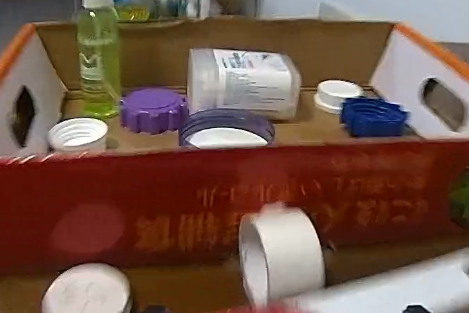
**Question:** What's the grasp width for the purple toothed cap?
A. 23 mm
B. 51 mm
**Answer:** B.

**Question:** Which is the more faraway one, the purple toothed cap or the white lid at [87, 298]?
A. the purple toothed cap
B. the white lid
**Answer:** A.

